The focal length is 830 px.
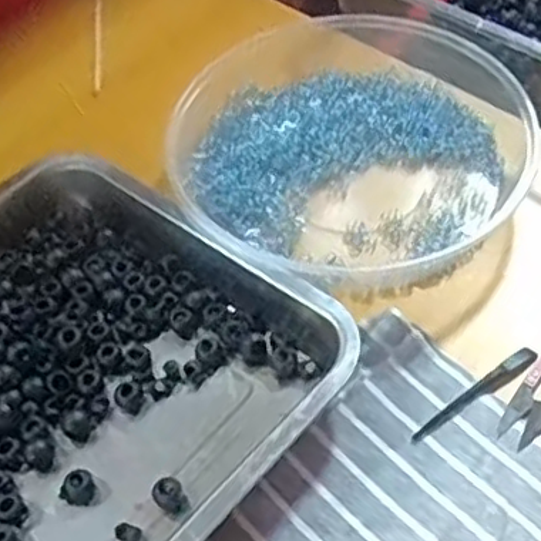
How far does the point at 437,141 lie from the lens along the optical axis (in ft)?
1.80

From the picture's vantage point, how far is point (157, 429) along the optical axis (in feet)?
1.47

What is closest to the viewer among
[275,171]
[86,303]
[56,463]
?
[56,463]

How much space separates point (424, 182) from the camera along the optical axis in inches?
21.17

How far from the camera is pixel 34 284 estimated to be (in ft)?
1.65

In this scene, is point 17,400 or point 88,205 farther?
point 88,205

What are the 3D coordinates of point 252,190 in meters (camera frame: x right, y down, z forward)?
(-0.011, -0.051, 0.534)

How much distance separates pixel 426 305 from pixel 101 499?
21.2 cm

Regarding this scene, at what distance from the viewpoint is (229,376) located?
1.506 feet

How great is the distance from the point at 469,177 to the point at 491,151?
0.082 feet

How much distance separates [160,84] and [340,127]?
155 millimetres

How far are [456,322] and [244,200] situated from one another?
0.502ft

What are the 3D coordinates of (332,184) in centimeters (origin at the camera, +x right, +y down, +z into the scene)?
(4.0, -5.6, 54.1)

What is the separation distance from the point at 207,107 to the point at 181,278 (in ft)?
0.44

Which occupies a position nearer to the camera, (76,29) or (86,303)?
(86,303)

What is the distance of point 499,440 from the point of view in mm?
423

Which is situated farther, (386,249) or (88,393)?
(386,249)

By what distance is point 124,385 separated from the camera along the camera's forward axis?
0.46 meters

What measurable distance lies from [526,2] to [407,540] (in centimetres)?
50.9

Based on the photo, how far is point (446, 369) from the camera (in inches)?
17.64

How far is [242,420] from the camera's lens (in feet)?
1.45

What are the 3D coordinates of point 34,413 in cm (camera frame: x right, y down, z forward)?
(-12.4, 7.6, 44.9)

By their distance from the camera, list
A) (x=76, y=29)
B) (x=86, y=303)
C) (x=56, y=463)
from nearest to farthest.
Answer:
1. (x=56, y=463)
2. (x=86, y=303)
3. (x=76, y=29)
